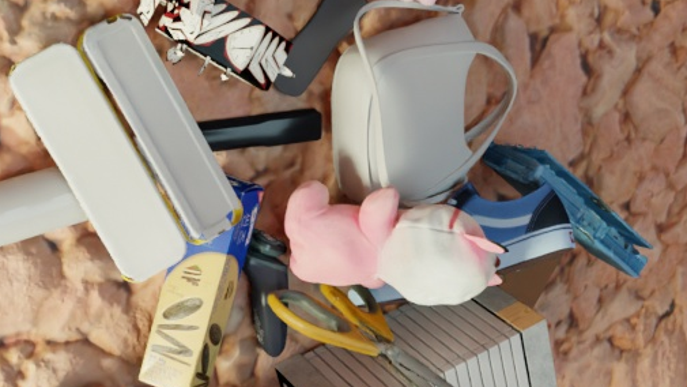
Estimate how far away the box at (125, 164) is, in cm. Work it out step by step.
Edge pixels: (59, 44), (179, 257)
Physical size ~ 20.8 cm
Size in pixels = sqrt((179 - 59)**2 + (257 - 44)**2) = 244 px
Focal length ~ 1250 px
Distance from the camera = focal length * physical size / size in pixels = 1250 * 20.8 / 244 = 106.6 cm
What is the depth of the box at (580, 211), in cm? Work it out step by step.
Edge pixels: (494, 143), (643, 270)
Physical size ~ 21.8 cm
Size in pixels = sqrt((643 - 494)**2 + (270 - 143)**2) = 196 px
Distance from the camera = focal length * physical size / size in pixels = 1250 * 21.8 / 196 = 139.0 cm
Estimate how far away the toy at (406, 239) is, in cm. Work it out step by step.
Edge pixels: (284, 222), (497, 266)
Physical size ~ 20.7 cm
Size in pixels = sqrt((497 - 284)**2 + (266 - 222)**2) = 217 px
Distance from the camera = focal length * physical size / size in pixels = 1250 * 20.7 / 217 = 119.2 cm
